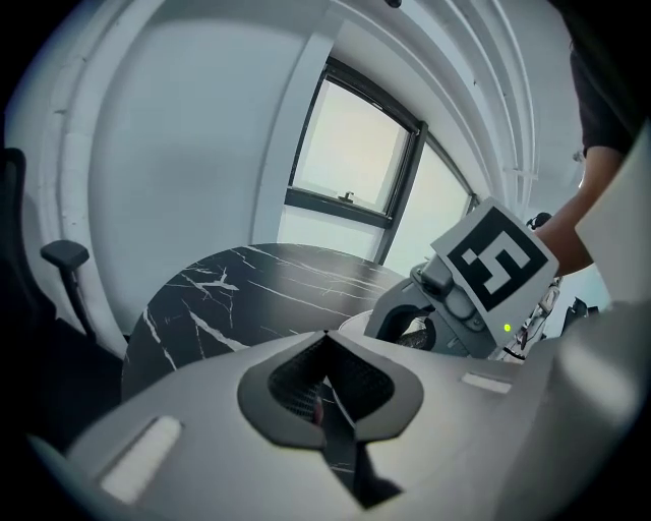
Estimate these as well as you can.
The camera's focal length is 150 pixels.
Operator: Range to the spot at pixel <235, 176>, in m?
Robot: The depth is 0.425 m.
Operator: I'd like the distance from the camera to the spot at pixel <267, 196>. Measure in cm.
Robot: The spot at pixel <267, 196> sits about 48.9 cm away.
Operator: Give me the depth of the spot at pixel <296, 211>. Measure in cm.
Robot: I'd estimate 88.9 cm.
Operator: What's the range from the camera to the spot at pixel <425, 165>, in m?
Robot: Somewhere near 1.125 m.
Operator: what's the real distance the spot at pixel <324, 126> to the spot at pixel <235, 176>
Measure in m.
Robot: I get 0.666 m.
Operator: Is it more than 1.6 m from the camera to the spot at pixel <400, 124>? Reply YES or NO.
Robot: NO
